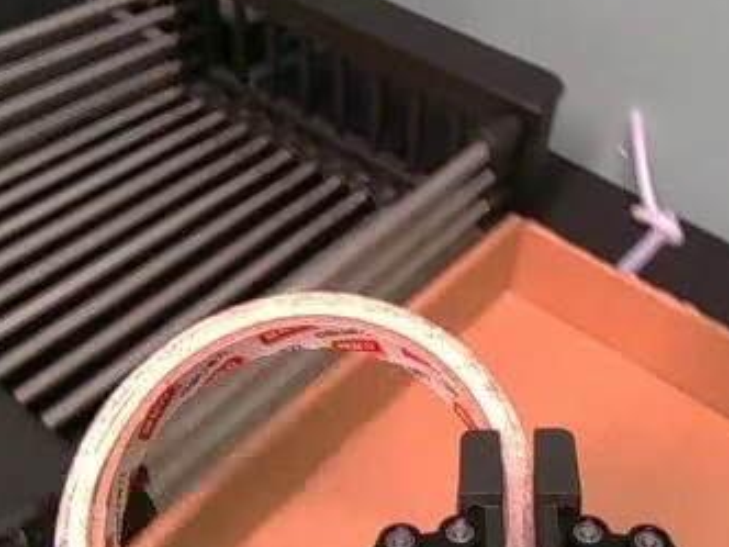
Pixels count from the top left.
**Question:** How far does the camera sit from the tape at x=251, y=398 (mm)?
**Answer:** 277 mm

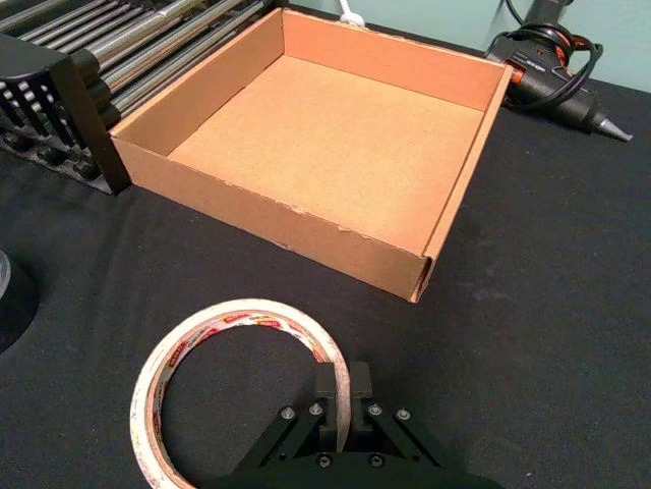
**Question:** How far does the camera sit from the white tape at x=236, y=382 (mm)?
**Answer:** 185 mm

